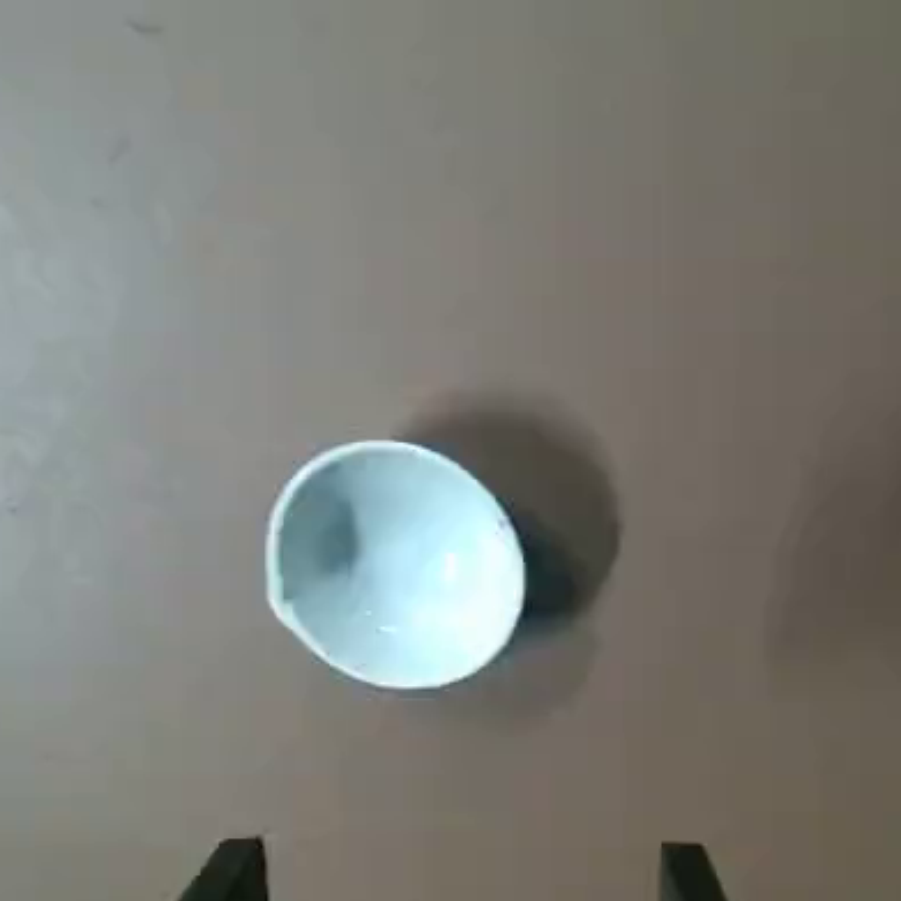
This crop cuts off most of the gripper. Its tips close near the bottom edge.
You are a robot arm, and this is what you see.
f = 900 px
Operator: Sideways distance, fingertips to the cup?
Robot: left: 0.9 inches
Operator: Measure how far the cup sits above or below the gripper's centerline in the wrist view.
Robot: up: 1.6 inches
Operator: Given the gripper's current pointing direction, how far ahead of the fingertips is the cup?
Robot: 3.6 inches
